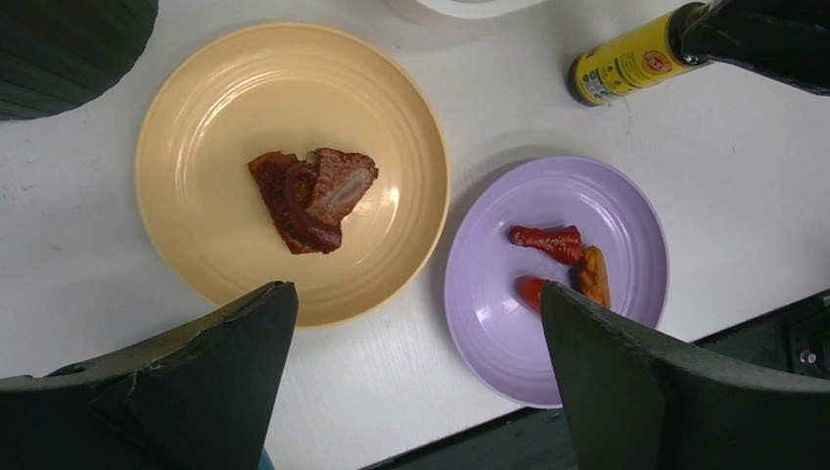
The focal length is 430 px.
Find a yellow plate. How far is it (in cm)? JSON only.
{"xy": [289, 88], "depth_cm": 29.0}
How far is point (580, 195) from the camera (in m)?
0.347
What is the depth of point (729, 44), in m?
0.208
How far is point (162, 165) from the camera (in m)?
0.264
